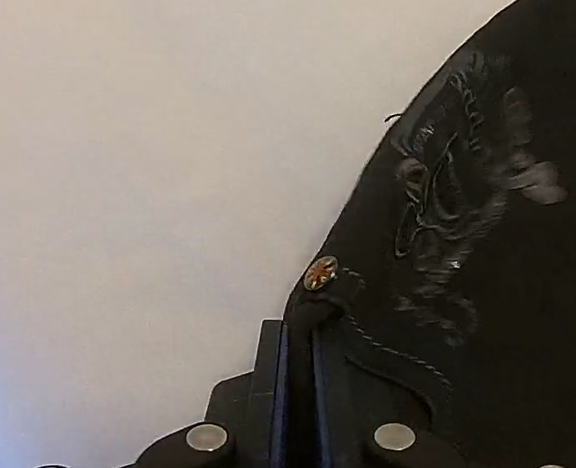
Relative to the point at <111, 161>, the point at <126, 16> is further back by 1.2 inches.
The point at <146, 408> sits 6.6 inches from the camera.
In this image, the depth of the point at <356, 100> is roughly 8.4 inches.
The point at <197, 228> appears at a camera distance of 7.5 inches.
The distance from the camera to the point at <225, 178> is 7.8 inches.
